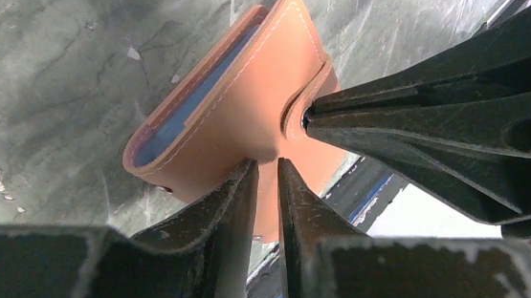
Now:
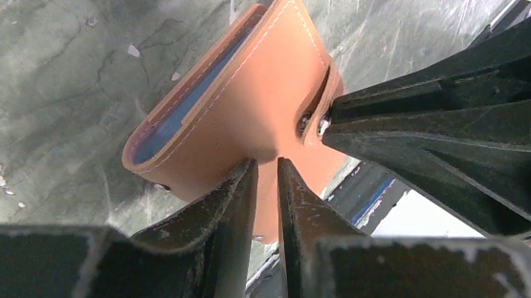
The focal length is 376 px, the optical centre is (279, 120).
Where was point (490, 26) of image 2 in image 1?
[486, 24]
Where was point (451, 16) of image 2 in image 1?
[448, 15]
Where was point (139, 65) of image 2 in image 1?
[138, 68]
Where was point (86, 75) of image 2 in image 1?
[86, 79]
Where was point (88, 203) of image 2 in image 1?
[87, 207]
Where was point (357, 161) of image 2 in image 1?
[354, 159]
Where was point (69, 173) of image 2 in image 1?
[68, 177]
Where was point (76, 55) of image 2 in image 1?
[75, 59]
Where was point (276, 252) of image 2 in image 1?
[274, 251]
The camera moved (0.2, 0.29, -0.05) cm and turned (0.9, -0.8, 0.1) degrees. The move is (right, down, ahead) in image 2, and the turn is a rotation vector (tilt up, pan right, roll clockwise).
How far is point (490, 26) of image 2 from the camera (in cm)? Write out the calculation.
Same point in image 1: (486, 24)
Lens distortion: small
Corrected for the turn = (486, 24) rotated by (-0.9, 0.8, -0.1) degrees = (492, 29)
Disparity in y = 29 - 26 = 3 px, too small to triangulate
Estimated depth ≈ 34.8 cm
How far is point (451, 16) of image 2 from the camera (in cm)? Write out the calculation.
Same point in image 1: (448, 15)
Lens distortion: small
Corrected for the turn = (448, 15) rotated by (-0.9, 0.8, -0.1) degrees = (453, 20)
Disparity in y = 20 - 16 = 4 px, too small to triangulate
Estimated depth ≈ 27.2 cm
